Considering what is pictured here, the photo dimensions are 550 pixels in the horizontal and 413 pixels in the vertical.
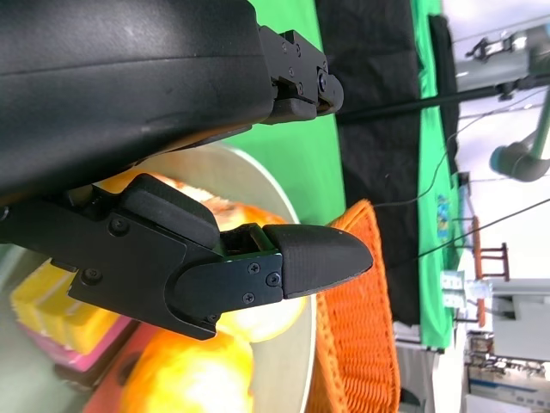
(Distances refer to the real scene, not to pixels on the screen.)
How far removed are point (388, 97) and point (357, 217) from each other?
0.525 metres

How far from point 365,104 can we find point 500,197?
1443 millimetres

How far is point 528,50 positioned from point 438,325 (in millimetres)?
985

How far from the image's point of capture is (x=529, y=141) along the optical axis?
128.5cm

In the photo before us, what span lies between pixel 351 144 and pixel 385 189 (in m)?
0.149

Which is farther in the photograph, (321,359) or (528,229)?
(528,229)

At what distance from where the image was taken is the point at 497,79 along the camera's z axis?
4.609 ft

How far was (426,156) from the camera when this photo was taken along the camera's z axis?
84.8cm

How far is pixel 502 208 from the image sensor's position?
1.844 m

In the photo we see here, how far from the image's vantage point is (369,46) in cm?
77.2

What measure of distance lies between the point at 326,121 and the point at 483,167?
5.423 feet

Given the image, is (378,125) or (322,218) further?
(378,125)

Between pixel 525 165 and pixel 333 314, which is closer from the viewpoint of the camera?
pixel 333 314

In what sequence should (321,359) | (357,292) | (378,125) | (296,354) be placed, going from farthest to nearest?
(378,125) > (357,292) > (321,359) > (296,354)

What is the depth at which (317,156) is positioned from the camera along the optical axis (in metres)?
0.485

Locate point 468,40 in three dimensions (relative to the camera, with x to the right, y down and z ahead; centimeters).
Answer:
(78.0, -69.3, 137.8)

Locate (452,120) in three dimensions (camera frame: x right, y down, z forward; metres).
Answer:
(0.558, -0.283, 1.085)

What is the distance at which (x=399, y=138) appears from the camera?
2.694 ft

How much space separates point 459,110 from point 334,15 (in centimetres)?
60.3

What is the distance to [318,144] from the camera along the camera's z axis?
1.611ft

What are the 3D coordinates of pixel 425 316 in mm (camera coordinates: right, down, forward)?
(393, 295, 906)

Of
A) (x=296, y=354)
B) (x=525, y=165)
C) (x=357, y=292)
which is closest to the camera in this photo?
(x=296, y=354)

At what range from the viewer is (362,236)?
404mm
